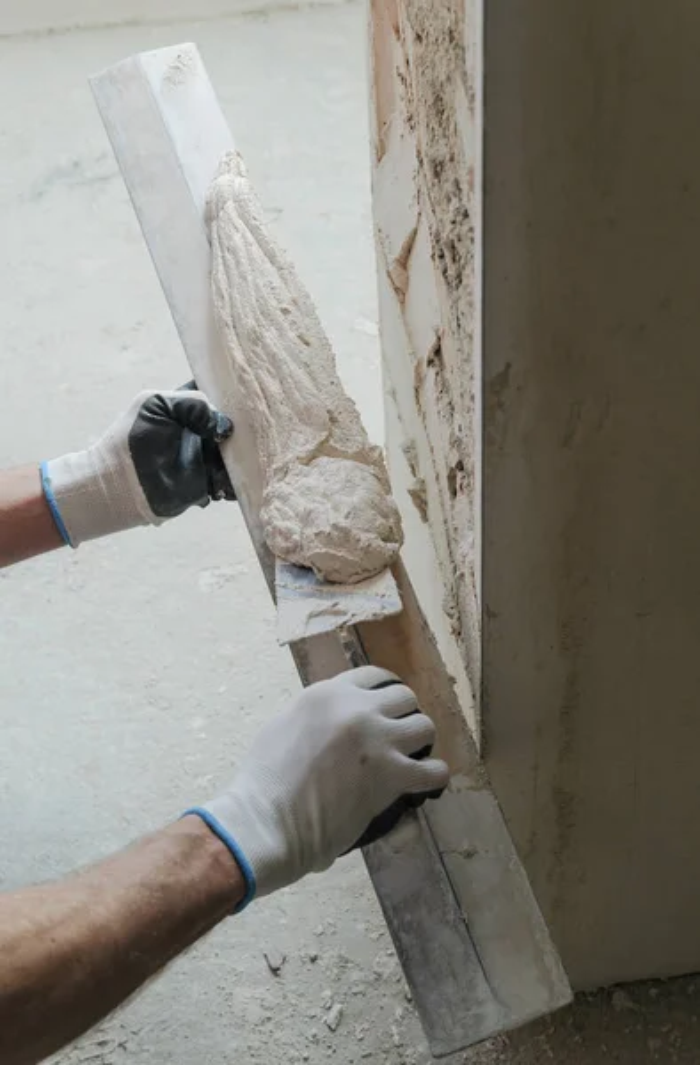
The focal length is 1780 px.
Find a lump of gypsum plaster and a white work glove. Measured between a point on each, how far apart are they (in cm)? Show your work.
Lump of gypsum plaster: at (295, 402), depth ≈ 135.6 cm
White work glove: at (324, 778), depth ≈ 122.7 cm
Difference in the image plane ≈ 27.0 cm
Depth difference = 135.6 - 122.7 = 12.9 cm
Total distance = sqrt(difference in the image plane^2 + depth difference^2) = sqrt(27.0^2 + 12.9^2) = 29.9 cm
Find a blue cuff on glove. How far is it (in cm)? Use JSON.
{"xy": [233, 851], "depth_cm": 121.9}
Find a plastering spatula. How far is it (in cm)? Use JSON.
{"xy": [455, 833], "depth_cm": 119.7}
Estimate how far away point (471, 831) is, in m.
1.196
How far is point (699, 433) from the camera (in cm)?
107.4
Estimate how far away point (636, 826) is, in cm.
136.5
